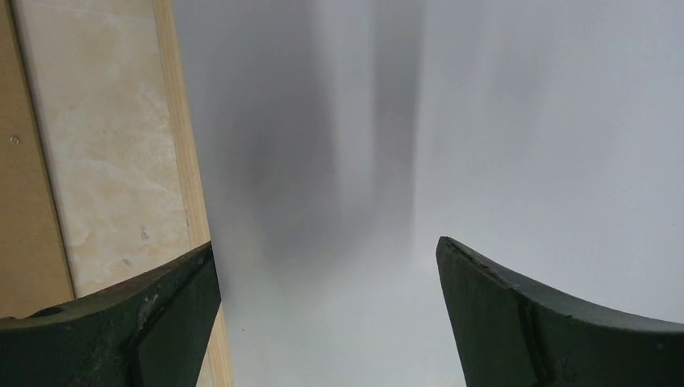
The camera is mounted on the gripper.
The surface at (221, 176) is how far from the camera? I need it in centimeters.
19 cm
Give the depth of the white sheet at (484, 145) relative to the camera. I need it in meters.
0.18 m
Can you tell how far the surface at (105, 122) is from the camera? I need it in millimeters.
183 mm
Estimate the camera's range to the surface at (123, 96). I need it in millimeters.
178 mm
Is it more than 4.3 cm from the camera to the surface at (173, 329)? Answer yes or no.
yes
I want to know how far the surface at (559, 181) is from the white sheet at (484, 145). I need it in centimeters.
5 cm
